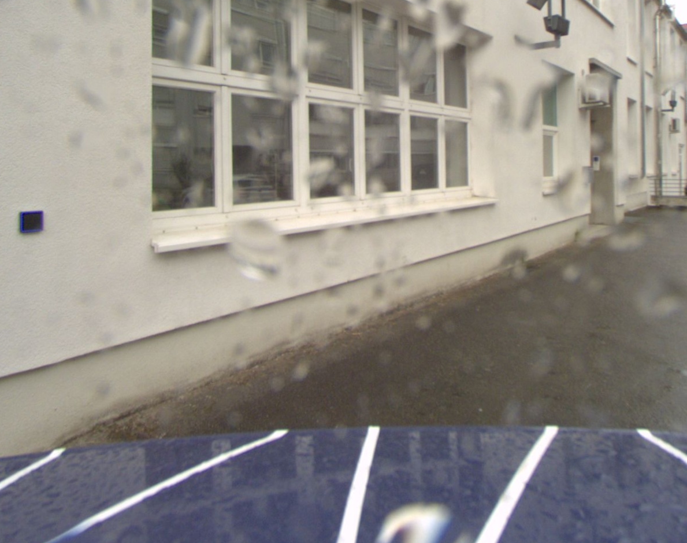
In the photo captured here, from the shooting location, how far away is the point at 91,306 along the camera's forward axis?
3037 mm

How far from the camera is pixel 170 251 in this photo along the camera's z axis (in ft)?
12.1

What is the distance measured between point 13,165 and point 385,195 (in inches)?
270

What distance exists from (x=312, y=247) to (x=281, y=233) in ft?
1.09

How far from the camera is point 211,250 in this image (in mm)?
3872

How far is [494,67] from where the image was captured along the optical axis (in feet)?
21.0

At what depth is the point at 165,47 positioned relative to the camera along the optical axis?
5555 mm

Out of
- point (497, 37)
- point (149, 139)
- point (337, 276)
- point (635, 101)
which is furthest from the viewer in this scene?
point (635, 101)

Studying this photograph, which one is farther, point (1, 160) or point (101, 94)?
point (101, 94)

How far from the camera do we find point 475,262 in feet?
21.6

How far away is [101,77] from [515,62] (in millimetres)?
5839

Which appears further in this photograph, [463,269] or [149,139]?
[149,139]

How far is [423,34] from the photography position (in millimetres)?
5670

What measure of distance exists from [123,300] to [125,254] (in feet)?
0.88

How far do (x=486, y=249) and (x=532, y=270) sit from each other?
61.9 inches

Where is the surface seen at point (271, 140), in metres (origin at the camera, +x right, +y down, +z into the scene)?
(-1.31, -2.45, 9.66)

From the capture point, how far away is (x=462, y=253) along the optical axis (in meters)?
6.22

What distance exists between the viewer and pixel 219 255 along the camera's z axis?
3897mm

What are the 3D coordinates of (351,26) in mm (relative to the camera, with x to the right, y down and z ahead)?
(83, -2327, 4701)

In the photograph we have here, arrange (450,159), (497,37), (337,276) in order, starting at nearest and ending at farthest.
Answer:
1. (337,276)
2. (497,37)
3. (450,159)

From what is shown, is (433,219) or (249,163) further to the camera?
(249,163)

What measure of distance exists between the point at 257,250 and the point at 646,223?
500 inches

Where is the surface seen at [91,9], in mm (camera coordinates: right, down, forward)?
(-1343, -1392, 2680)
